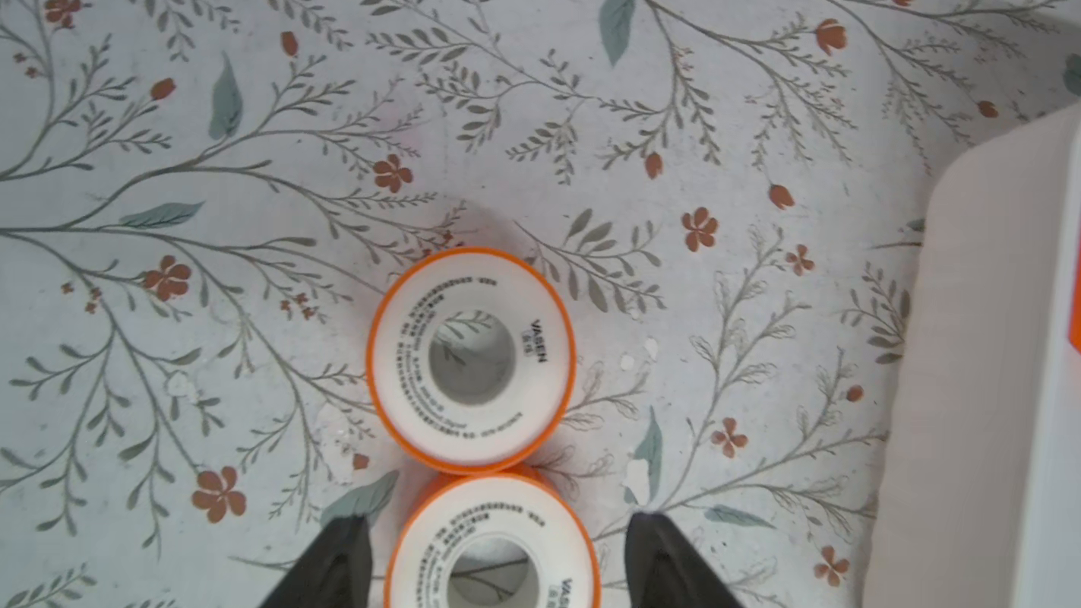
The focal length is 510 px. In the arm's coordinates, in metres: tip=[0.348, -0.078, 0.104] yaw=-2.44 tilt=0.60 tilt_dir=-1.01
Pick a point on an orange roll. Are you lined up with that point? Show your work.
Orange roll: at (492, 591)
Spot straight below the gripper: (491, 445)
Offset right in the image ~ 0.002 m
Offset up in the image ~ -0.053 m
Image right, in the arm's axes = (cos(yaw), sin(yaw)) = (cos(-2.44), sin(-2.44)) = (-0.764, -0.645)
Image up, in the arm's axes = (-sin(yaw), cos(yaw)) = (0.645, -0.764)
Move = offset right * image right + offset up * image up = 0.002 * (-0.764, -0.645) + (-0.053) * (0.645, -0.764) = (-0.036, 0.039) m
Goal = tip + move = (0.348, -0.078) + (-0.036, 0.039) = (0.312, -0.039) m
Length of the move = sqrt((-0.036)**2 + 0.039**2) = 0.053 m
Lined up (within 0.02 m)? 0.053 >= 0.02, so no
